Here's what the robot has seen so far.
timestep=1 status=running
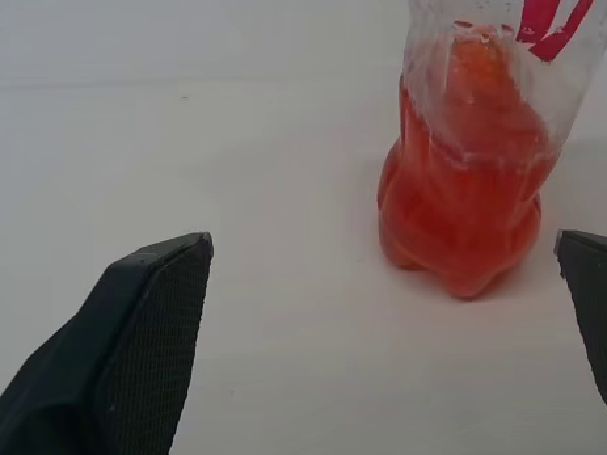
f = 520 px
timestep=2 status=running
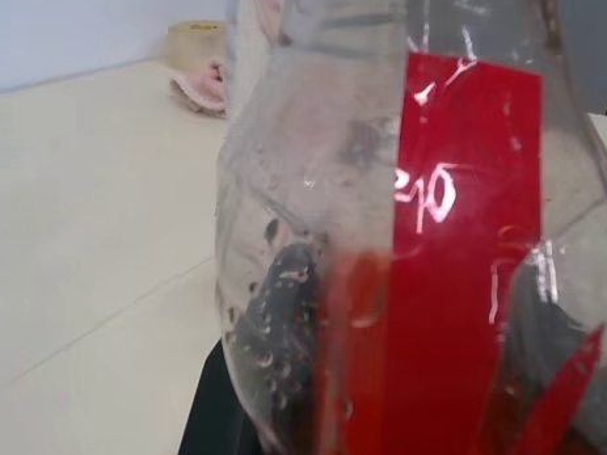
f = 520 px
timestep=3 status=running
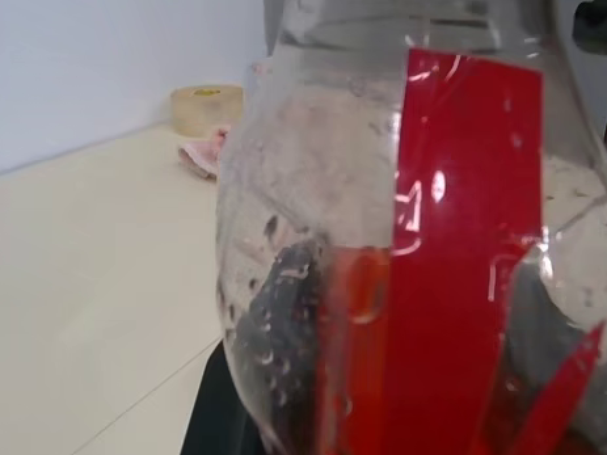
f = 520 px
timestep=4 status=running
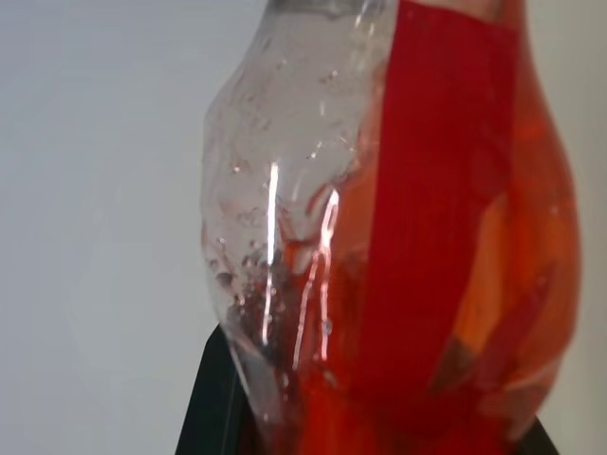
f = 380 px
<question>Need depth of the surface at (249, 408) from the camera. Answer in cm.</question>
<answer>About 6.5 cm from the camera.</answer>
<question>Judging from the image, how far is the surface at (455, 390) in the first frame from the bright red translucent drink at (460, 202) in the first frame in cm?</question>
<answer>Looks like 5.8 cm.</answer>
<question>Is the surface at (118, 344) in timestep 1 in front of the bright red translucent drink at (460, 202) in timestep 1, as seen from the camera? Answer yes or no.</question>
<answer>Yes</answer>
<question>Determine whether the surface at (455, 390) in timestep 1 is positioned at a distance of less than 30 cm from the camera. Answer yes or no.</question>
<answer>Yes</answer>
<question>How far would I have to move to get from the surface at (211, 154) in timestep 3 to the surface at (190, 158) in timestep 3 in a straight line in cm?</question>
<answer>About 2.5 cm.</answer>
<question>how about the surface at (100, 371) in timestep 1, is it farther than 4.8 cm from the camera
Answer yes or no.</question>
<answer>Yes</answer>
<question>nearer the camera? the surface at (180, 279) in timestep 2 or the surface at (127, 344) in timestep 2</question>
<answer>That's the surface at (127, 344) in timestep 2.</answer>
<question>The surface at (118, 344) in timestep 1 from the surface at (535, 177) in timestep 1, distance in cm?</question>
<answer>13.3 cm</answer>
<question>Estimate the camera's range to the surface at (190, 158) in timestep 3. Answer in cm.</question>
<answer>The surface at (190, 158) in timestep 3 sits about 56.4 cm away.</answer>
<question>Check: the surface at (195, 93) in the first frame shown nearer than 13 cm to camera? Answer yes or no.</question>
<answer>No</answer>
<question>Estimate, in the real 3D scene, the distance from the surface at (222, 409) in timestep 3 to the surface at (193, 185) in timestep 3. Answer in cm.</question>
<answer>I'd say 48.0 cm.</answer>
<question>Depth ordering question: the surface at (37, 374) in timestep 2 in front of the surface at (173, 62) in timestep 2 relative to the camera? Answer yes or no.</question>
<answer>Yes</answer>
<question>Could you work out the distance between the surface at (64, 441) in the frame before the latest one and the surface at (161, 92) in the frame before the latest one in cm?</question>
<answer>It's about 55.8 cm.</answer>
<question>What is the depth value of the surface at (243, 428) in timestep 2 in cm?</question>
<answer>Looks like 6.4 cm.</answer>
